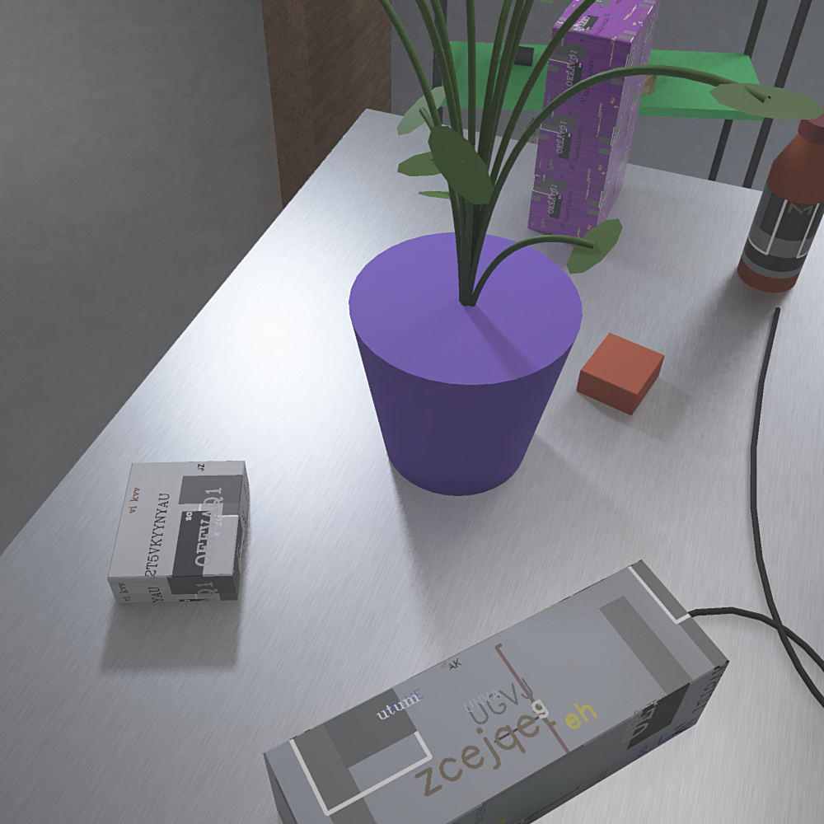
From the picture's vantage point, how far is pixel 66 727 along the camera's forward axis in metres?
0.507

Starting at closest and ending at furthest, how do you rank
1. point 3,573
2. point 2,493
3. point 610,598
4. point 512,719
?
point 512,719
point 610,598
point 3,573
point 2,493

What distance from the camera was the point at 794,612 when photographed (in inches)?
22.13

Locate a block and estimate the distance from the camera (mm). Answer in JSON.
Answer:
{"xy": [620, 373], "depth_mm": 668}

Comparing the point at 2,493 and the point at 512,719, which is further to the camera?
the point at 2,493

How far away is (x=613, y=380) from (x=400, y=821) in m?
0.358

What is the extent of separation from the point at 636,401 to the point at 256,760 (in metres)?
0.350

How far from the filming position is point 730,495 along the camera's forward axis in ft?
2.042

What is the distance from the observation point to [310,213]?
834 millimetres

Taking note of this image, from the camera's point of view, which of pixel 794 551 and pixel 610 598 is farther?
pixel 794 551

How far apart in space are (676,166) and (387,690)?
192.1 centimetres

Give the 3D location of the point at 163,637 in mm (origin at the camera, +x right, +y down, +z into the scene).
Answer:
(-145, 131, 545)

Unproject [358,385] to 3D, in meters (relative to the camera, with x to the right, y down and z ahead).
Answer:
(-0.040, -0.020, 0.688)

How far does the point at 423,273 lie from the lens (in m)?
0.578

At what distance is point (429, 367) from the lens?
522 millimetres

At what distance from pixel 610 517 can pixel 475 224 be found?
216mm

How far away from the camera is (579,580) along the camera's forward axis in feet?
1.888

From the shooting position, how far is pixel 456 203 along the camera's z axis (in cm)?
51.5
